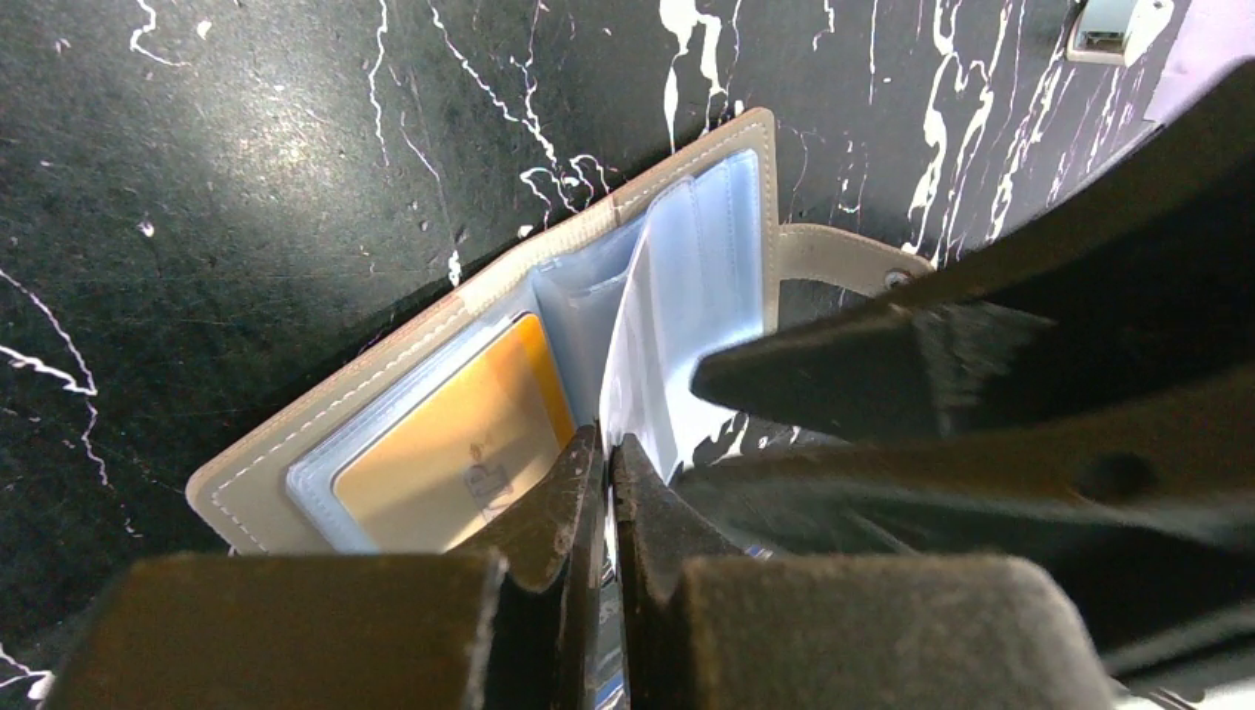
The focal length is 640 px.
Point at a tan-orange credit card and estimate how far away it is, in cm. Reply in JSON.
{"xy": [468, 451], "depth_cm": 14.4}
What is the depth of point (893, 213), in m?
0.261
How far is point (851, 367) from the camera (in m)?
0.147
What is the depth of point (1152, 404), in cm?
9.2
